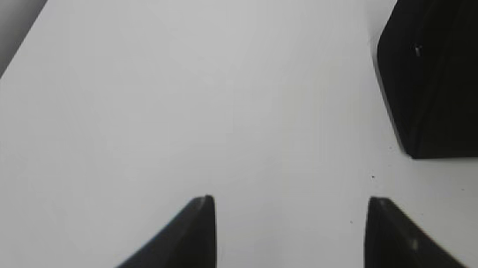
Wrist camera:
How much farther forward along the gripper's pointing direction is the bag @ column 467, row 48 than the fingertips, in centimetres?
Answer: 24.7 cm.
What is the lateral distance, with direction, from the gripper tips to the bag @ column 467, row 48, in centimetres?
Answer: 14.4 cm to the right.
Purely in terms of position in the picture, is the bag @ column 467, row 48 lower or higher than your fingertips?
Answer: Higher.
